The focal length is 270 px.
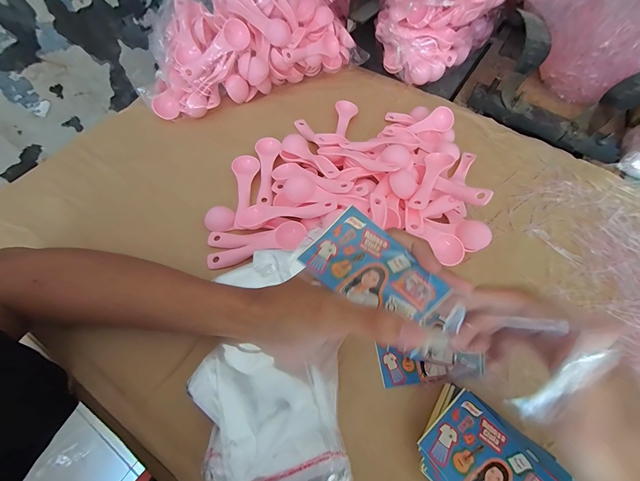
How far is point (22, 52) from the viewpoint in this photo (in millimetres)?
633

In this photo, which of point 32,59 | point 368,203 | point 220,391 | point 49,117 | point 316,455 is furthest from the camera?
point 49,117

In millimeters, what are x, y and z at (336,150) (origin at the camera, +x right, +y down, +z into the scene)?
(22, -119, 362)

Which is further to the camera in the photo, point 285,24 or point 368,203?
point 285,24

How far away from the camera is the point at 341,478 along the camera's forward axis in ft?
0.586

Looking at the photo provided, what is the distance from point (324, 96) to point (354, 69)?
0.294ft

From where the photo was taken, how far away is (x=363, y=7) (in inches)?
18.59

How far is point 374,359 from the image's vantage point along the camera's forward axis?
26.1 centimetres

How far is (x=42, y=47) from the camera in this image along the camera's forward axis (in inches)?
25.80

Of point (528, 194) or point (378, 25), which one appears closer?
point (528, 194)

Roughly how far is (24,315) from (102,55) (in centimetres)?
84.2

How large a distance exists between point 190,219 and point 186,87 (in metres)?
0.192

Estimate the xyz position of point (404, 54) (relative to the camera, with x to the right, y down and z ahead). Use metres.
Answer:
(0.143, -0.315, 0.464)

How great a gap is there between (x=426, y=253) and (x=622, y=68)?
53.5 cm

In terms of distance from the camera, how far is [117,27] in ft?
2.456

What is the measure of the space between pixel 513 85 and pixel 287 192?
1.478ft

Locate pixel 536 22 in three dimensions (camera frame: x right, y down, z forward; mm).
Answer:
(335, -337, 425)

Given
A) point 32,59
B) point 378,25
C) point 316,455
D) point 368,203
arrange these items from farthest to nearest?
point 32,59, point 378,25, point 368,203, point 316,455

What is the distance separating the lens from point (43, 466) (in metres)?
0.835

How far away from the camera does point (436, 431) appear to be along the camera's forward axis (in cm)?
21.4

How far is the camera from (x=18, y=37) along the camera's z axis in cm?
61.6

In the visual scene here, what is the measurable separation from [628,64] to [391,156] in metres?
0.418

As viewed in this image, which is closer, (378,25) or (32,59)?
(378,25)
